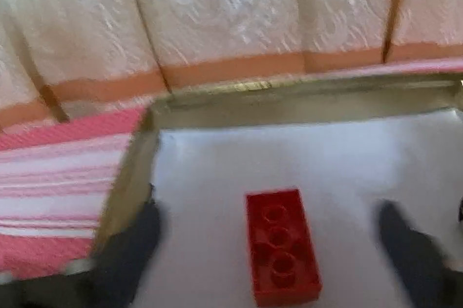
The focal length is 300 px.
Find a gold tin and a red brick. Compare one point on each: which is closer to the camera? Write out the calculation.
Gold tin: pixel (302, 88), depth ≈ 23.1 cm
Red brick: pixel (283, 246), depth ≈ 13.6 cm
Compare the depths: 13.6 < 23.1
Answer: red brick
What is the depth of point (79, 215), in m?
0.189
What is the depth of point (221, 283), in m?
0.143
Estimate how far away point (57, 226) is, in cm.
17.9
